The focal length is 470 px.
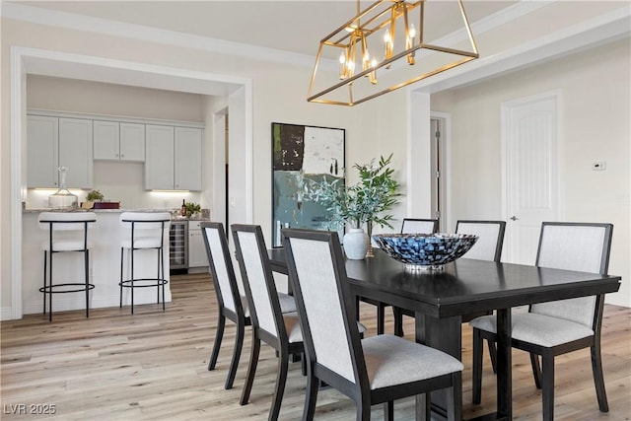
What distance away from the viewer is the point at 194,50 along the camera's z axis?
492 cm

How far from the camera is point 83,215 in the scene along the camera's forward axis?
4289 millimetres

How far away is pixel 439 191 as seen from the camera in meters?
7.05

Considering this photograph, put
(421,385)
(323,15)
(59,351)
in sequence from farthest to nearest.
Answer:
(323,15) > (59,351) > (421,385)

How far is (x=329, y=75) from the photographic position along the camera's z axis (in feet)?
18.7

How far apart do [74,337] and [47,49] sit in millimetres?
2606

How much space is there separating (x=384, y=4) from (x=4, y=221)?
3847 millimetres

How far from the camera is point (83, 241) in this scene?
4461mm

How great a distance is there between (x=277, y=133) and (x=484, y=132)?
2.96m

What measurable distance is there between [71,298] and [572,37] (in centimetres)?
502

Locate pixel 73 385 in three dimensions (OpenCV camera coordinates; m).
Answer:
(-1.36, 0.98, 2.64)

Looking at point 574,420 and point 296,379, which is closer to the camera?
point 574,420

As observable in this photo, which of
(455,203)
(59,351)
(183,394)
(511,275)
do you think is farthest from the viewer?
(455,203)

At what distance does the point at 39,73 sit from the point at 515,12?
4.58 m

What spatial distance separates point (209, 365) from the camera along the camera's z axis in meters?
2.90

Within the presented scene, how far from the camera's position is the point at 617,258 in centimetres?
479

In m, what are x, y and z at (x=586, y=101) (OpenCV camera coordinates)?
(2.92, -1.18, 5.07)

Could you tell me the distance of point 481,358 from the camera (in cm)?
240

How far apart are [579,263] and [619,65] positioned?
3.41 metres

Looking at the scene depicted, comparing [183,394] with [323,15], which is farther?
[323,15]

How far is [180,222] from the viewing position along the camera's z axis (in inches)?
288

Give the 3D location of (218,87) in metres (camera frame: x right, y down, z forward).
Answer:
(-1.10, -1.40, 5.34)

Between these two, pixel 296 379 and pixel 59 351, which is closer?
pixel 296 379
